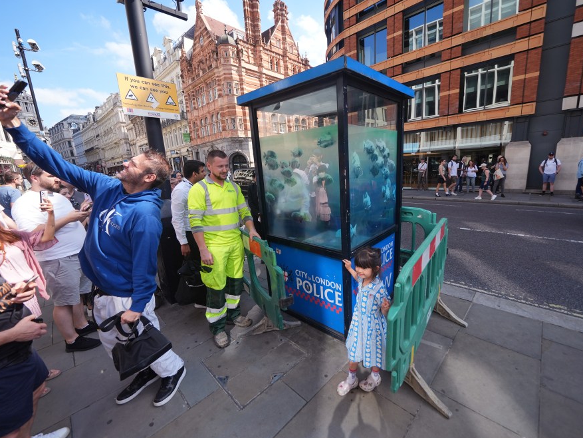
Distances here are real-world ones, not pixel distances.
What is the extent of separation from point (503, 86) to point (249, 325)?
1733 centimetres

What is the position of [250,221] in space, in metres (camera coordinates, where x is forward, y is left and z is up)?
(3.15, 0.49, -0.04)

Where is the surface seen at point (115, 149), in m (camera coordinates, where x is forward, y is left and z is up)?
(62.11, 41.52, 16.27)

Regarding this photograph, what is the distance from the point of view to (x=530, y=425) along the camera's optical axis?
73.3 inches

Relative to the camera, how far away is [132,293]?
2.02 metres

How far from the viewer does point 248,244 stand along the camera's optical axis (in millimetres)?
3047

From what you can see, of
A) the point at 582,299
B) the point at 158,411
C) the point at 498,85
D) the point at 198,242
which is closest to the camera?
the point at 158,411

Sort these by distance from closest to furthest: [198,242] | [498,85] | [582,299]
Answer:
[198,242] → [582,299] → [498,85]

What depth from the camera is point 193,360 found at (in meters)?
2.71

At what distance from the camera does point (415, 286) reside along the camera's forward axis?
203 cm

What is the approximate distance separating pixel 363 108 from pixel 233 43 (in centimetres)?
3676

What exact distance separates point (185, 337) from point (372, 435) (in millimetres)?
2220

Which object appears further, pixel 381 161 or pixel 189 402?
pixel 381 161

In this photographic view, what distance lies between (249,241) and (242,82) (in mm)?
35849

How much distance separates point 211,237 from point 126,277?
0.99m

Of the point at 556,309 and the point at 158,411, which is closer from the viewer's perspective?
the point at 158,411

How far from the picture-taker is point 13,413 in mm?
1499

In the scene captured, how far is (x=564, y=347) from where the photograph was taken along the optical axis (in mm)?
2574

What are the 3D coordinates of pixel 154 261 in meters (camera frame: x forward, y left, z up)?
(1.97, 1.03, -0.32)

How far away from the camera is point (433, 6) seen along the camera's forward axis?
604 inches

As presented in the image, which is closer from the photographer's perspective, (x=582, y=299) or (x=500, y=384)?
(x=500, y=384)

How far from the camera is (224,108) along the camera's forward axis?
33336mm

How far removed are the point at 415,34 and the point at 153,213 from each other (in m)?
19.9
